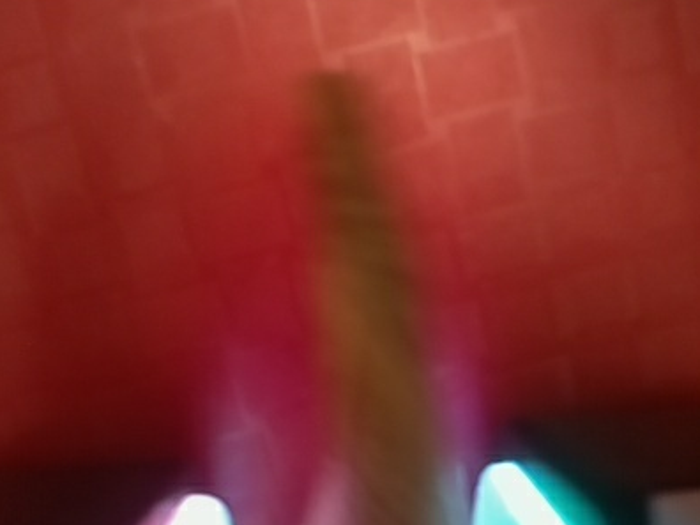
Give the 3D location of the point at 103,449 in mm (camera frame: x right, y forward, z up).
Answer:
(-26, 62, -20)

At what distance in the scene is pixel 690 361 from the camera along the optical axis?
0.060 m

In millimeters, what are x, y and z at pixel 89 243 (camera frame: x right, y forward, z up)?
(-26, 58, 2)

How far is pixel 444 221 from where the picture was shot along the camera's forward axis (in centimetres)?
5.8

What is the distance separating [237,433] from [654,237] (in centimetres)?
4.8

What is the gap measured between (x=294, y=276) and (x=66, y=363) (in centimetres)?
2.6

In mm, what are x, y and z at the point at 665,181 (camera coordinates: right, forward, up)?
(32, 57, 8)

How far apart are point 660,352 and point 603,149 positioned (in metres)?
0.022

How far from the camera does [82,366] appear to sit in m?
0.060

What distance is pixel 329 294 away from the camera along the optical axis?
59 millimetres

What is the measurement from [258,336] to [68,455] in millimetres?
25

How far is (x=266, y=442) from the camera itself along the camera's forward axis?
6.1cm

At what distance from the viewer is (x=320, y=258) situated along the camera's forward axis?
2.30 inches

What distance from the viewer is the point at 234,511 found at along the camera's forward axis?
0.061m

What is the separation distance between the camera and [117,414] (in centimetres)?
6.1

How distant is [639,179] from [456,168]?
18 millimetres

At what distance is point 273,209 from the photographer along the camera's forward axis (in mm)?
58
